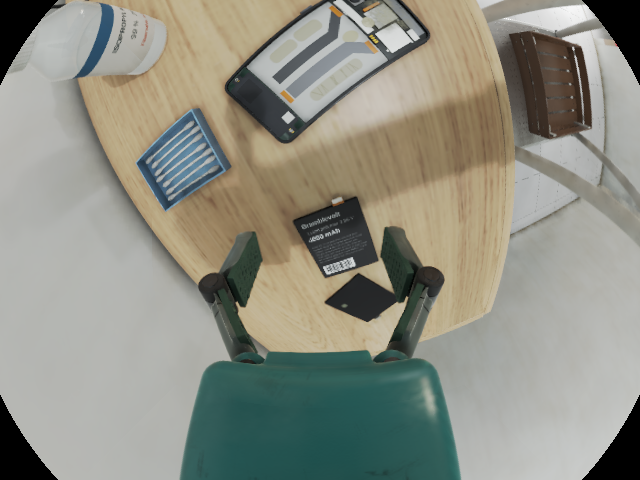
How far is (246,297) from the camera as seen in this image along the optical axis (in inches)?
4.44

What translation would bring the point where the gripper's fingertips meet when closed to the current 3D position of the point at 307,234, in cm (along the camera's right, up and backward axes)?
(-1.2, 1.1, -6.6)

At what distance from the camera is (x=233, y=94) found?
0.129 meters

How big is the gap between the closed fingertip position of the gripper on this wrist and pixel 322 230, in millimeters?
65

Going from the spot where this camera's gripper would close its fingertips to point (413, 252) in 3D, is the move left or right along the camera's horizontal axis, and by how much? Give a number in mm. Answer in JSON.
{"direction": "right", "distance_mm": 51}

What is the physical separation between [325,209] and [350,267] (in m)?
0.073

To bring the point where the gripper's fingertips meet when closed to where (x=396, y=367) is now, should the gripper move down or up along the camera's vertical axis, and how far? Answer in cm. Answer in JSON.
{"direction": "down", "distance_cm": 2.9}

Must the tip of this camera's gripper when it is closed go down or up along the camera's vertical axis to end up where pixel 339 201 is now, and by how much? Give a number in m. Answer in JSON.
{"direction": "up", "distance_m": 0.039}

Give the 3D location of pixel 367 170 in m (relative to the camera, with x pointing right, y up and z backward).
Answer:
(0.040, 0.059, -0.171)

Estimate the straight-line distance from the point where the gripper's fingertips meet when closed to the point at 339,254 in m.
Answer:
0.082

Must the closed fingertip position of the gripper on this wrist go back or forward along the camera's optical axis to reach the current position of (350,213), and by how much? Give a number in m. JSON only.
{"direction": "forward", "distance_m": 0.053}

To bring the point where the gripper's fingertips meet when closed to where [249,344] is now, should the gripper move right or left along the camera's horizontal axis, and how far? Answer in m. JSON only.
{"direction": "left", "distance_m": 0.029}

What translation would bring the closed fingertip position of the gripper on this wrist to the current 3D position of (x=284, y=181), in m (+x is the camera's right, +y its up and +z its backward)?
(-0.031, 0.056, -0.041)

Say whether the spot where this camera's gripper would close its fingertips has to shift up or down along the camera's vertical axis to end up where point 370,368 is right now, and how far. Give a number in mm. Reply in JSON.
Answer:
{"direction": "down", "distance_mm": 29}

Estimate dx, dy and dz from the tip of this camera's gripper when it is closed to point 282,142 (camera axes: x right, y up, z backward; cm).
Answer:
(-2.9, 8.1, -1.6)

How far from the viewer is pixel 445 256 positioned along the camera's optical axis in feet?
0.736

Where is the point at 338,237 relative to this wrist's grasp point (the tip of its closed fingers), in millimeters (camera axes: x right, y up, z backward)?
(17, 8, -68)

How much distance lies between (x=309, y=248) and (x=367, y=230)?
59 mm

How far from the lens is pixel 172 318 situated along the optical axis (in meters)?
0.196

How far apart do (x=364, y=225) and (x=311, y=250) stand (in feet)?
0.190
